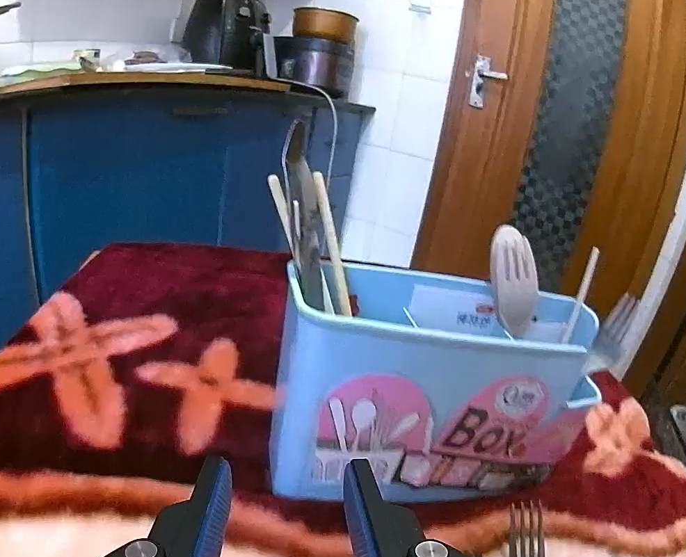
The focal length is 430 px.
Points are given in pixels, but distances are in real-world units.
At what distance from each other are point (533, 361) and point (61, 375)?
0.918 ft

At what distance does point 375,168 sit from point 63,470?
1.535m

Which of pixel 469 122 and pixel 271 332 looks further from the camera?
pixel 469 122

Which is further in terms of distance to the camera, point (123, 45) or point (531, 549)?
point (123, 45)

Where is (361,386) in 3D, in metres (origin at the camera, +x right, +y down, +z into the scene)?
(0.008, 0.044, 0.174)

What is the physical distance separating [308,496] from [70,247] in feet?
1.988

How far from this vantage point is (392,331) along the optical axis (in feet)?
0.539

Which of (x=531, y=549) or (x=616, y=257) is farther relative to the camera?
(x=616, y=257)

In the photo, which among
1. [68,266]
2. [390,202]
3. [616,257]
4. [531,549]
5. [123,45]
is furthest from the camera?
[390,202]

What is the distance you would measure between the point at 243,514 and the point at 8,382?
181 millimetres

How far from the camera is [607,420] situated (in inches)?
12.72

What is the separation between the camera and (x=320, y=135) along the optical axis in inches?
49.48

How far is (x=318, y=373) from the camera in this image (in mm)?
171

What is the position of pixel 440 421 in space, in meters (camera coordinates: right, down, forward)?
(0.046, 0.064, 0.187)

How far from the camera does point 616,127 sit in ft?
3.800

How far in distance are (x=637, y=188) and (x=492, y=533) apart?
4.695ft

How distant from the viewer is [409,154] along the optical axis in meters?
1.526

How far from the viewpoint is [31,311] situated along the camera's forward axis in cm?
55.2

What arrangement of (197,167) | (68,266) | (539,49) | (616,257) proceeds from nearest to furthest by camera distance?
(68,266)
(197,167)
(539,49)
(616,257)

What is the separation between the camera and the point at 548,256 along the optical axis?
1.381m

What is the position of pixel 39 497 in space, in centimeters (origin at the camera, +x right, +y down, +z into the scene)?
(-14.9, 10.3, 15.2)

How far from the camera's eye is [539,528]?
0.186 meters

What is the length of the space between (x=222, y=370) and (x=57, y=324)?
145 mm
